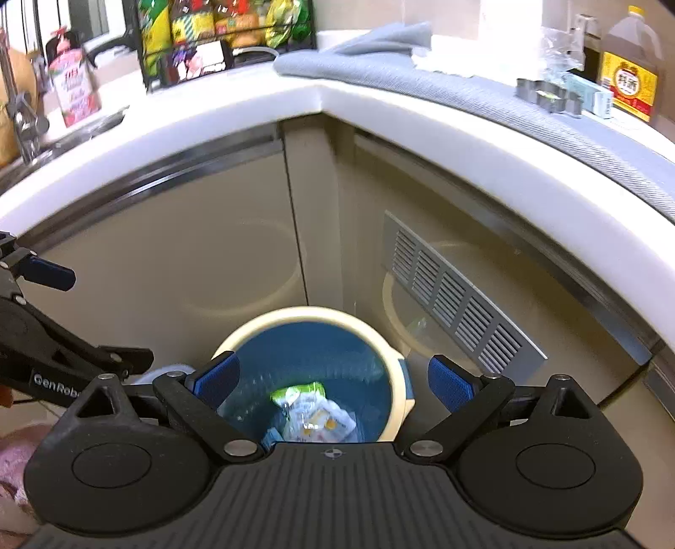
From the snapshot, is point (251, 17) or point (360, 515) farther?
point (251, 17)

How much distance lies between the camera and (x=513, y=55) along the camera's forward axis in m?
0.330

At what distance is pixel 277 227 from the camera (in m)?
0.419

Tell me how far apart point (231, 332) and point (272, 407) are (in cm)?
19.1

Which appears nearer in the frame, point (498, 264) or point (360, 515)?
point (360, 515)

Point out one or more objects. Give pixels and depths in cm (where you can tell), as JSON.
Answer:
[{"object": "grey mat", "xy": [464, 88], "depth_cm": 21.5}, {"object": "green packet", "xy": [297, 390], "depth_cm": 59.8}, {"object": "sink tap", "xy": [25, 118]}, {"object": "grey vent grille", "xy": [459, 300], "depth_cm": 29.8}]

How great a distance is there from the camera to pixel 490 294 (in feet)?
0.845

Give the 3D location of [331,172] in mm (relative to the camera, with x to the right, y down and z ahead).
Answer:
(-8, -145, 412)

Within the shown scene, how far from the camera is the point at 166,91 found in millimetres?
480

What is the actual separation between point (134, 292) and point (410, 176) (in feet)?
1.131

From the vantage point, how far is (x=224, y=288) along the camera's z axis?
42.4 centimetres

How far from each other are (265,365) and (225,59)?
62.5cm

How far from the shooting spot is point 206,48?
49.8 centimetres

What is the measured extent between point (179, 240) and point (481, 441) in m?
0.365

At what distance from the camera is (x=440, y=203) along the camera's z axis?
27.0 centimetres

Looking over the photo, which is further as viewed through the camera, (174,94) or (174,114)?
(174,94)

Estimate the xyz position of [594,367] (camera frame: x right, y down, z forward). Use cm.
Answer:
(19.3, 6.6, 17.5)

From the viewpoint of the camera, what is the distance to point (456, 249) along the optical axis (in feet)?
0.905
